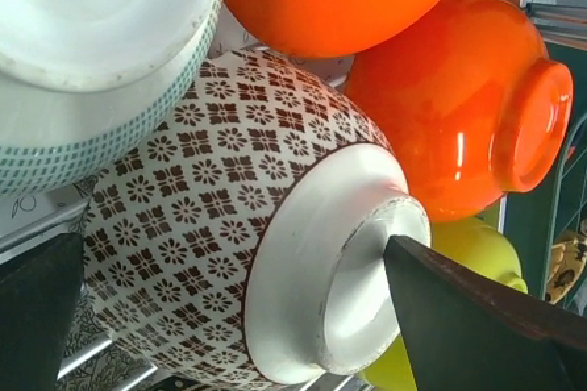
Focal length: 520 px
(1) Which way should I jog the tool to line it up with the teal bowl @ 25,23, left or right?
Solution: Left.
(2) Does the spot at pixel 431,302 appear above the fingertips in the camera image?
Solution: No.
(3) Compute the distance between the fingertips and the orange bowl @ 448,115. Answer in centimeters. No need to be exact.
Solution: 10 cm.
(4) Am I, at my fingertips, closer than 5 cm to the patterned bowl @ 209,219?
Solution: Yes.
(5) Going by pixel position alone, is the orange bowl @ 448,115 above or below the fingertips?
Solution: Above.
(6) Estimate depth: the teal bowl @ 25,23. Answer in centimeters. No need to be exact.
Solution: 7 cm.
